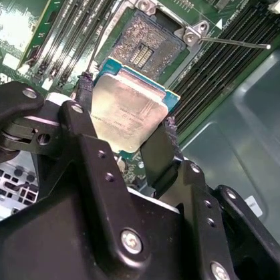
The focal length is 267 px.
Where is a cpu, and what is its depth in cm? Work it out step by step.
Location: (133, 114)
Edge pixels: (92, 91), (156, 129)
Size in pixels = √((156 − 92)² + (129 − 91)²) = 74 px
Actual size ≈ 4.2 cm
Distance from the camera = focal length × actual size ÷ size in pixels = 267 × 4.2 ÷ 74 = 15.2 cm
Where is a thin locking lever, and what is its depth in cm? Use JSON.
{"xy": [236, 42], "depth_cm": 20.4}
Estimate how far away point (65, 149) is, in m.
0.095
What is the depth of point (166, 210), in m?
0.091
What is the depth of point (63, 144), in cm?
9.7
